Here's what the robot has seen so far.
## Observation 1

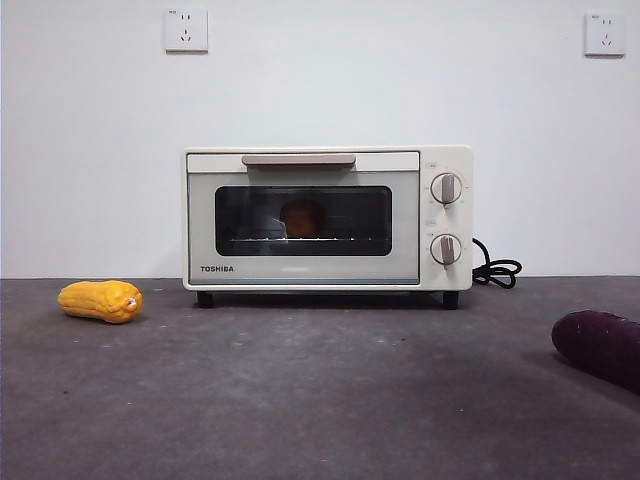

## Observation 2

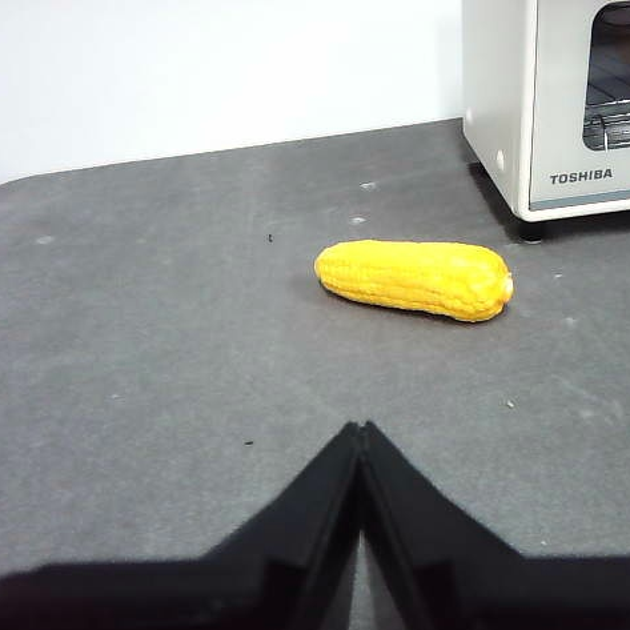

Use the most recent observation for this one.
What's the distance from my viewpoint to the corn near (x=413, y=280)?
36.7 centimeters

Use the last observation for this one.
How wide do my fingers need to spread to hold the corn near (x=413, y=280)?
4.3 centimeters

